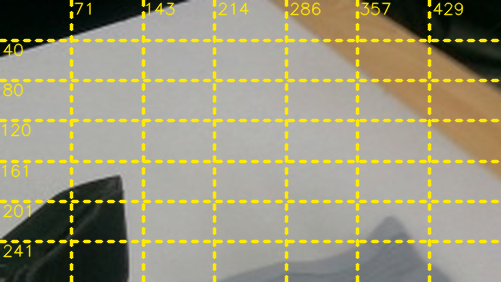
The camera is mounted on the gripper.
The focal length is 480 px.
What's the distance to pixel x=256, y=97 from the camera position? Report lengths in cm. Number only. 34.7
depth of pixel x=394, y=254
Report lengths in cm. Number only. 21.6
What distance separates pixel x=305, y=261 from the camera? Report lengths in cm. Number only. 24.6
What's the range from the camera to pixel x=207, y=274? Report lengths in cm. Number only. 24.2
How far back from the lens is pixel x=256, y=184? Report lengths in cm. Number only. 28.6
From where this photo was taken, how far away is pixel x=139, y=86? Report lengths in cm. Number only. 36.1
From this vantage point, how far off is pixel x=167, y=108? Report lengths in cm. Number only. 34.2
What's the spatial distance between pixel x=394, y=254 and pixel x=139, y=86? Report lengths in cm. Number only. 22.8
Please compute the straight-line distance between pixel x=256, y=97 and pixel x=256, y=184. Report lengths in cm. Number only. 8.4
